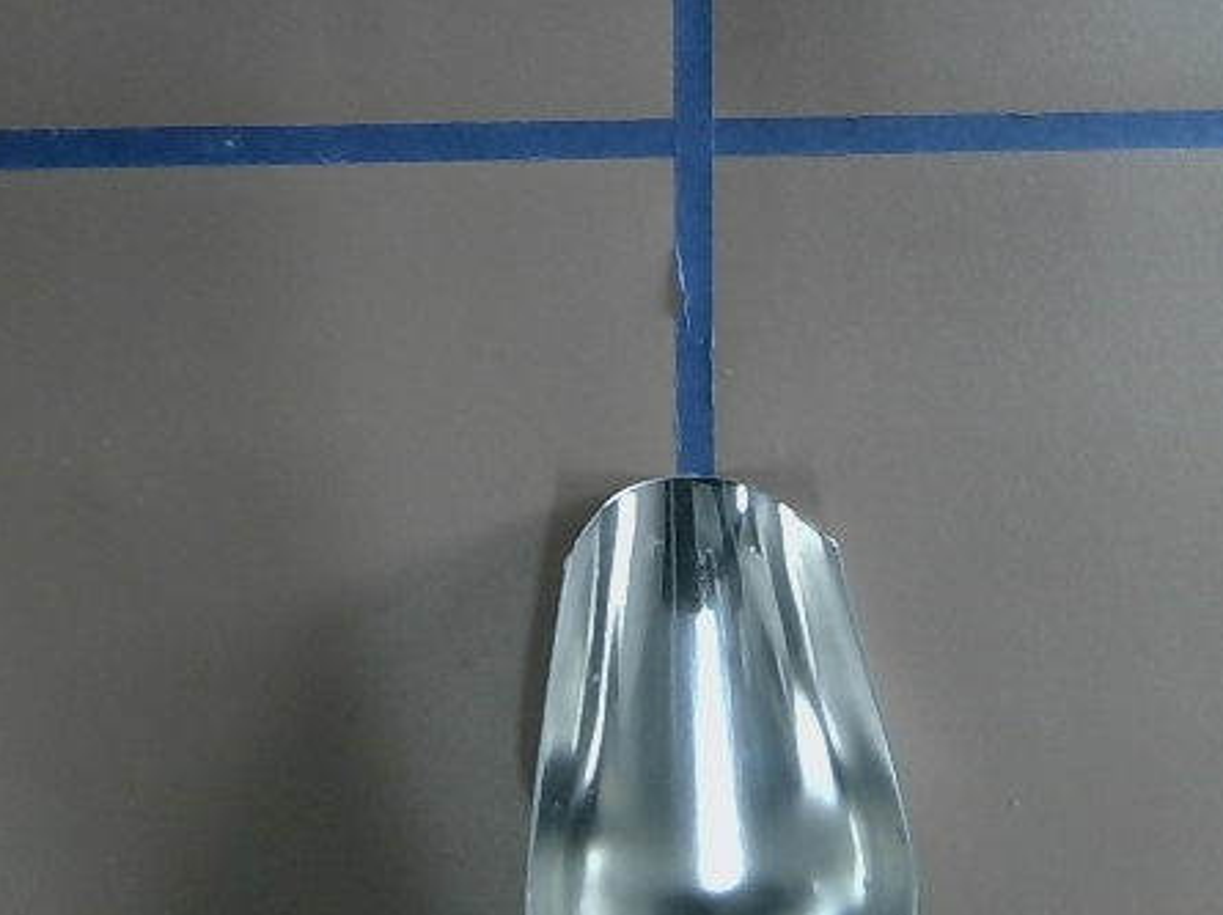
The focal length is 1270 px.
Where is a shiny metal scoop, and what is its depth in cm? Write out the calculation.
Location: (718, 809)
Endpoints: (542, 729), (880, 729)
Apparent span = 880 − 542 = 338 px
True span ≈ 8.7 cm
Distance from the camera = focal length × true span ÷ apparent span = 1270 × 8.7 ÷ 338 = 32.7 cm
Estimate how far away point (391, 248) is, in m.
0.328
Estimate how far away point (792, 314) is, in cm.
33.8
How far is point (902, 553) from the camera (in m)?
0.346
